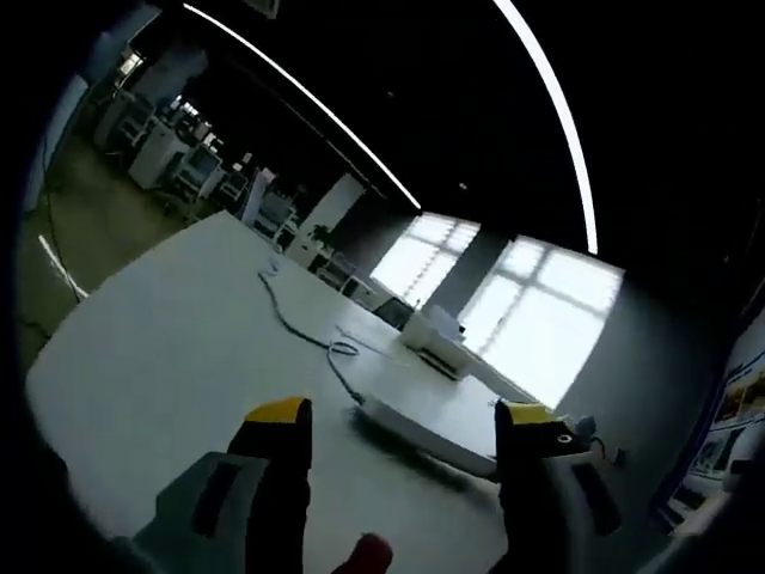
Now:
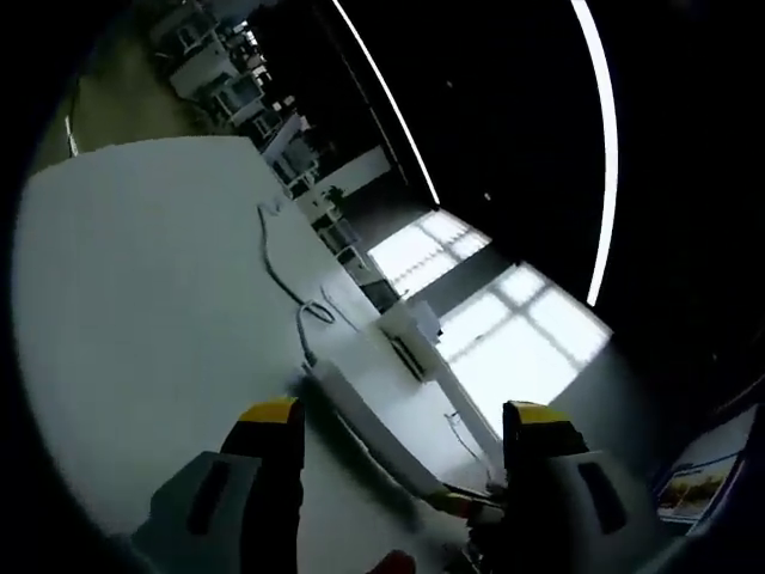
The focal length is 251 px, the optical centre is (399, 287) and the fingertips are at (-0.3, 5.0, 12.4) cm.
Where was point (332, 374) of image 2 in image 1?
[379, 407]
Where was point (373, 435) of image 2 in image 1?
[428, 443]
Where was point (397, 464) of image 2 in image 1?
[453, 458]
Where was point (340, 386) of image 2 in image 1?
[389, 415]
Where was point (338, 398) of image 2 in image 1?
[392, 425]
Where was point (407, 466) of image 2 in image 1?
[462, 458]
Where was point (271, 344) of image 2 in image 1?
[304, 389]
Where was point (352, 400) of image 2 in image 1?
[403, 423]
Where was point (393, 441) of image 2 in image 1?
[446, 442]
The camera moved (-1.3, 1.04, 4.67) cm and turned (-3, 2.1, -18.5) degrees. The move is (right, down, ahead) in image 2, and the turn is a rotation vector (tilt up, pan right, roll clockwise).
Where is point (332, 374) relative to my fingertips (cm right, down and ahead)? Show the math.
Match in image 1: (379, 407)
Lens distortion: small
Without the rotation = (379, 407) rotated by (3, -2.1, 18.5) degrees = (336, 378)
Disparity in x = 336 - 332 = 4 px, too small to triangulate
Depth by eye ≈ 23.3 cm
Right of the camera ≈ -6.7 cm
Down from the camera ≈ 8.7 cm
From the fingertips = (right, down, depth) - fingertips = (-6.7, 8.7, 23.3) - (-0.3, 5.0, 12.4) = (-6.4, 3.7, 10.9) cm
Would the fingertips close on that exact spot? no
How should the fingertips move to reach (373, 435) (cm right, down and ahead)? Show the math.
Match in image 1: (428, 443)
Lens distortion: too large to triangulate
Depth by eye ≈ 21.9 cm
Right of the camera ≈ -2.6 cm
Down from the camera ≈ 14.9 cm
From the fingertips = (right, down, depth) - fingertips = (-2.6, 14.9, 21.9) - (-0.3, 5.0, 12.4) = (-2.3, 9.9, 9.5) cm
Would the fingertips close on that exact spot? no
